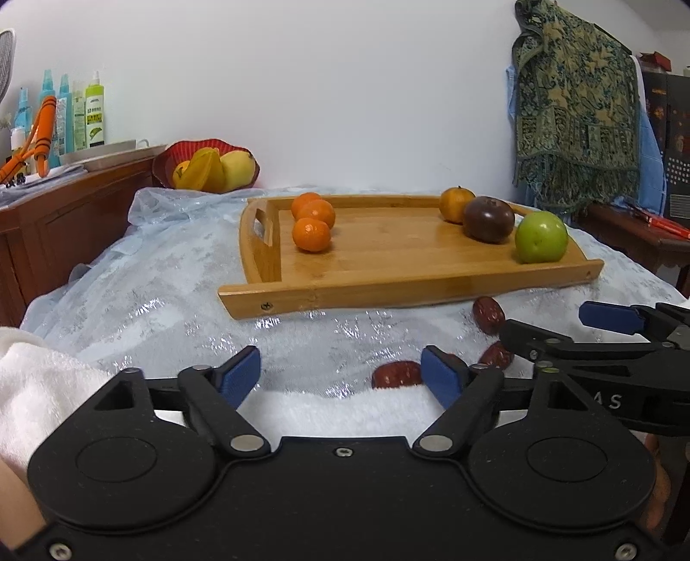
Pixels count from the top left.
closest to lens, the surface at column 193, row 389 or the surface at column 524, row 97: The surface at column 193, row 389.
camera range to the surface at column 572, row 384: 7.6 cm.
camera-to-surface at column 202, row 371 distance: 9.7 cm.
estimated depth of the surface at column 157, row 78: 58.6 cm.
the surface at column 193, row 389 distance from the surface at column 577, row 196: 96.6 cm.
